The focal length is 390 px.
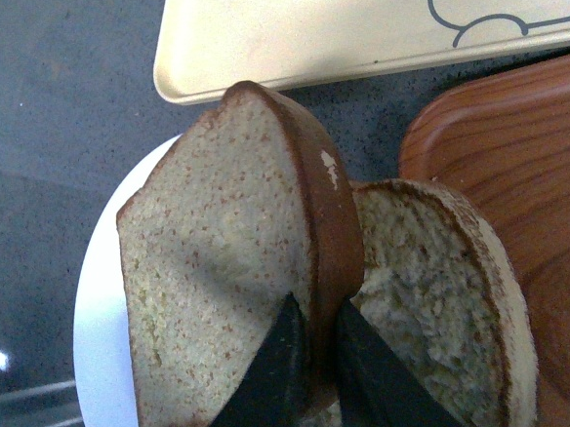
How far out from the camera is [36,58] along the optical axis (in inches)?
17.12

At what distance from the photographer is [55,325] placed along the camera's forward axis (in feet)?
1.08

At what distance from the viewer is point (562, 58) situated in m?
0.15

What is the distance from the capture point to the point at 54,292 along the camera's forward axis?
0.34 meters

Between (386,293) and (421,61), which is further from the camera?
(421,61)

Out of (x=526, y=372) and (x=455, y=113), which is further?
(x=455, y=113)

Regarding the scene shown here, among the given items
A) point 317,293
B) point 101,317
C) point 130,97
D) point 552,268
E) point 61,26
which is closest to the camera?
point 317,293

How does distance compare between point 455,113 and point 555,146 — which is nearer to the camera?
point 555,146

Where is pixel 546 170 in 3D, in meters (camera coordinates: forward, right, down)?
(0.150, 0.102, -0.017)

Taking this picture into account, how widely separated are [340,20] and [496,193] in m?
0.13

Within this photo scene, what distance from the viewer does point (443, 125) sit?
173mm

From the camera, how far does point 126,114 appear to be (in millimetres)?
319

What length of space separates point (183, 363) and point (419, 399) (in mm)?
100

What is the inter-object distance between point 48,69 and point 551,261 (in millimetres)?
477

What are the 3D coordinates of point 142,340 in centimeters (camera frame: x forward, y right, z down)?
(16.6, -6.1, 5.5)

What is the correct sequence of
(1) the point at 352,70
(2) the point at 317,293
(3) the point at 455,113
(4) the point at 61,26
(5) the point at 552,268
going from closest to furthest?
1. (2) the point at 317,293
2. (5) the point at 552,268
3. (3) the point at 455,113
4. (1) the point at 352,70
5. (4) the point at 61,26

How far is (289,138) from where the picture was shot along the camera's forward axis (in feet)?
0.33

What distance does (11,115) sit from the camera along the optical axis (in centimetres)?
44.3

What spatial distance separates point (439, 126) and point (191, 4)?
222 millimetres

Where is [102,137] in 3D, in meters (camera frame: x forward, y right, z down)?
(0.334, -0.156, -0.065)

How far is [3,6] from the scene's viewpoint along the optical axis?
1.682 ft

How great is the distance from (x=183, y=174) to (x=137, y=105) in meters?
0.20

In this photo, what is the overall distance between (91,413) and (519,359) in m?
0.23
